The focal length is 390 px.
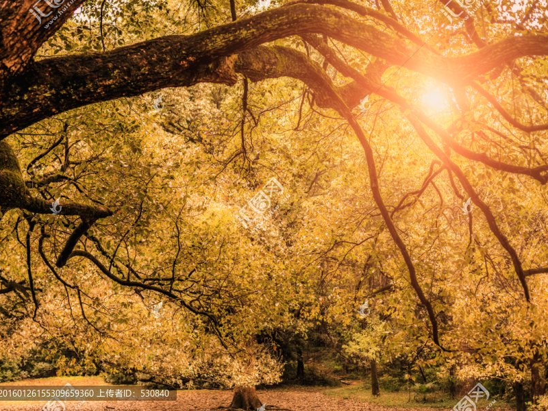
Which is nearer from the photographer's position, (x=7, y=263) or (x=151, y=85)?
(x=151, y=85)

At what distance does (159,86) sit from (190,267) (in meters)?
5.70

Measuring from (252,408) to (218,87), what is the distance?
1488 centimetres

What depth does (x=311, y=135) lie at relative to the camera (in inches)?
338

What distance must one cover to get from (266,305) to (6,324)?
11.5m

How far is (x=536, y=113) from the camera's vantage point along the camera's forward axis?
6573mm

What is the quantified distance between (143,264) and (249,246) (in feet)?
11.0

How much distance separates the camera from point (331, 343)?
96.9ft

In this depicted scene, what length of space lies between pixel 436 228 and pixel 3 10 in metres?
6.43

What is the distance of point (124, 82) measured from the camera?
2991mm

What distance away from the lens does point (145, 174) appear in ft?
23.6

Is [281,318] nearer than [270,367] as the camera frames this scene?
Yes

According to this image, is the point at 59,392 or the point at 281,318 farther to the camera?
the point at 59,392

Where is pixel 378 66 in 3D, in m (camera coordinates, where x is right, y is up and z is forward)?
(1.57, 2.10, 5.91)

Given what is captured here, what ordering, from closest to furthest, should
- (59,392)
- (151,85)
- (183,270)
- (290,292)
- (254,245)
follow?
(151,85), (183,270), (290,292), (254,245), (59,392)

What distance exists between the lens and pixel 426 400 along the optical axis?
21.6 meters

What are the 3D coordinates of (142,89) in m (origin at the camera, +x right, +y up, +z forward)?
(-1.07, 0.94, 3.13)

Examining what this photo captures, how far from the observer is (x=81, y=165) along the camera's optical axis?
7047 millimetres

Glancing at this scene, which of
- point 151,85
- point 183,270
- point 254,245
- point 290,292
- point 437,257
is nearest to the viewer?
point 151,85

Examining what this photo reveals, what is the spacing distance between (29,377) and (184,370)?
20.4m

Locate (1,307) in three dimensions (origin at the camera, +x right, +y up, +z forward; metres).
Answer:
(-12.10, -4.52, 16.87)

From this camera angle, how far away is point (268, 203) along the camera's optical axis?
17.2 m

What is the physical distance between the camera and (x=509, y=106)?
6269 millimetres
